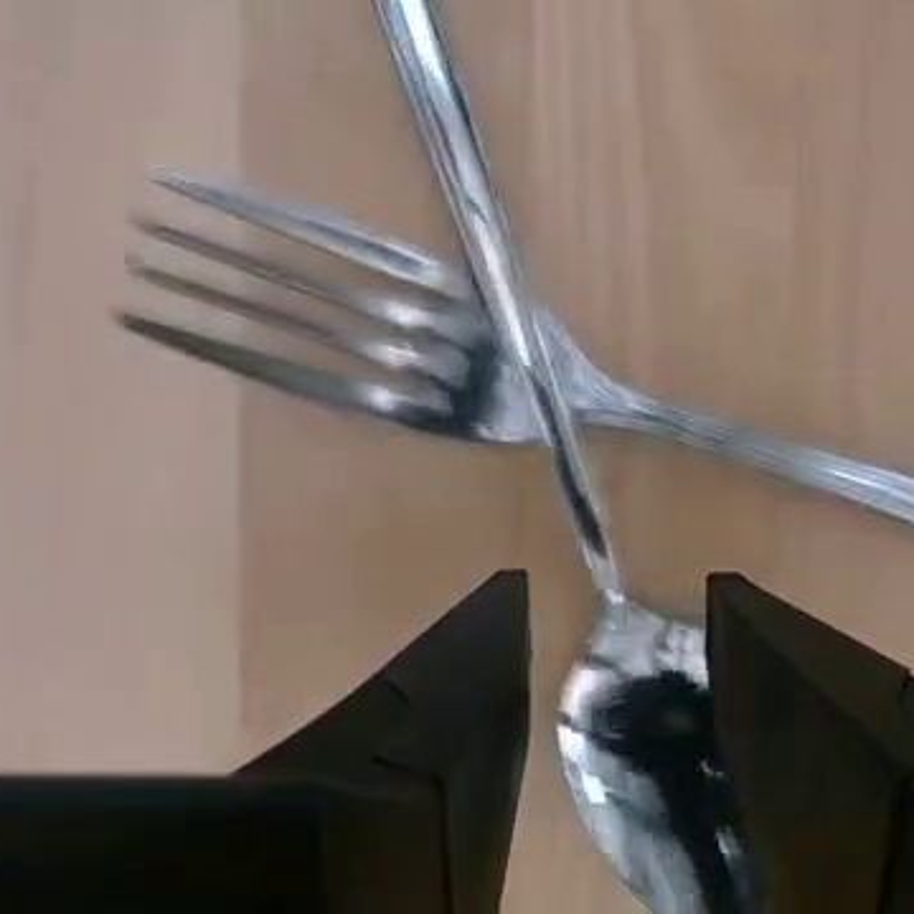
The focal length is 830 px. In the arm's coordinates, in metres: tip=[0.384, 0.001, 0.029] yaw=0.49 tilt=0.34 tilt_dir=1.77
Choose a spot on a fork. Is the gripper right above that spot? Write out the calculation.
Fork: pixel (806, 470)
Going straight down, the gripper lands at: (602, 576)
Gap right in the picture ~ 0.035 m
Gap up in the picture ~ 0.017 m
Picture right, in the arm's axes = (cos(yaw), sin(yaw)) = (cos(0.49), sin(0.49)) = (0.882, 0.471)
Picture up, in the arm's axes = (-sin(yaw), cos(yaw)) = (-0.471, 0.882)
Move = gap right * picture right + gap up * picture up = 0.035 * (0.882, 0.471) + 0.017 * (-0.471, 0.882) = (0.023, 0.031) m
New position = tip + move = (0.384, 0.001) + (0.023, 0.031) = (0.407, 0.032) m
Length of the move = sqrt(0.023**2 + 0.031**2) = 0.039 m
Lined up (within 0.02 m)? 0.039 >= 0.02, so no
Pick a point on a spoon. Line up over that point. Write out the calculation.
Spoon: pixel (633, 737)
Going straight down, the gripper lands at: (602, 576)
Gap right in the picture ~ 0.004 m
Gap up in the picture ~ -0.026 m
Picture right, in the arm's axes = (cos(yaw), sin(yaw)) = (cos(0.49), sin(0.49)) = (0.882, 0.471)
Picture up, in the arm's axes = (-sin(yaw), cos(yaw)) = (-0.471, 0.882)
Move = gap right * picture right + gap up * picture up = 0.004 * (0.882, 0.471) + (-0.026) * (-0.471, 0.882) = (0.016, -0.021) m
New position = tip + move = (0.384, 0.001) + (0.016, -0.021) = (0.400, -0.020) m
Length of the move = sqrt(0.016**2 + (-0.021)**2) = 0.026 m
Lined up before the move (within 0.02 m)? 0.026 >= 0.02, so no
